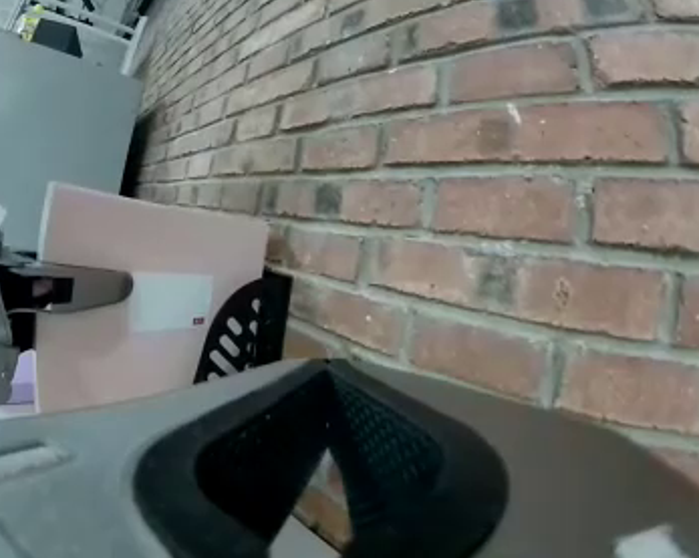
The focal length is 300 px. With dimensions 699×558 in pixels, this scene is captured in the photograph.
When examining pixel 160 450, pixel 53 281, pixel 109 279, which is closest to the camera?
pixel 160 450

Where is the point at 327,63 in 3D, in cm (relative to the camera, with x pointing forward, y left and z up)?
(32.7, 2.6, 27.5)

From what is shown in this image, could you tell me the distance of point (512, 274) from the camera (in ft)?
0.72

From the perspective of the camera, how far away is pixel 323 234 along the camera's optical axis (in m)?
0.34

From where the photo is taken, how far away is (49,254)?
16.7 cm

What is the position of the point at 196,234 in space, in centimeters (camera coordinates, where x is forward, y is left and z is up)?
(26.8, 14.6, 3.8)

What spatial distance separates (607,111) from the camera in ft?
0.54

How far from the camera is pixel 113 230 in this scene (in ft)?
0.69

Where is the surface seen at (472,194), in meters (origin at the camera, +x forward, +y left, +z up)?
(0.235, -0.102, 0.066)

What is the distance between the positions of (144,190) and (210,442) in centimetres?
98.3

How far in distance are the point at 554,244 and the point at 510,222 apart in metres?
0.04

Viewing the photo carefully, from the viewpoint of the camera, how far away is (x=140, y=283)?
0.24 metres

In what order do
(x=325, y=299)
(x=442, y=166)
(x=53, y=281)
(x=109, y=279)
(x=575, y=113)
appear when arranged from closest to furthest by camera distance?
1. (x=53, y=281)
2. (x=575, y=113)
3. (x=109, y=279)
4. (x=442, y=166)
5. (x=325, y=299)

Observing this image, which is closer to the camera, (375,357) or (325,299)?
(375,357)

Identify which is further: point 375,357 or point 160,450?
point 375,357

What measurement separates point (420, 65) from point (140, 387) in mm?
414

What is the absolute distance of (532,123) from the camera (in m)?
0.20

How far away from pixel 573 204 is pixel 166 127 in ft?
3.08

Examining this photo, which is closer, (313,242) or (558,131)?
(558,131)

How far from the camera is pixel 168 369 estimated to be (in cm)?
27.0

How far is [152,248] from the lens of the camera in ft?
0.78

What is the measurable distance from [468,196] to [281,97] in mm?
316

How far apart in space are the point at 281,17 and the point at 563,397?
2.056 feet
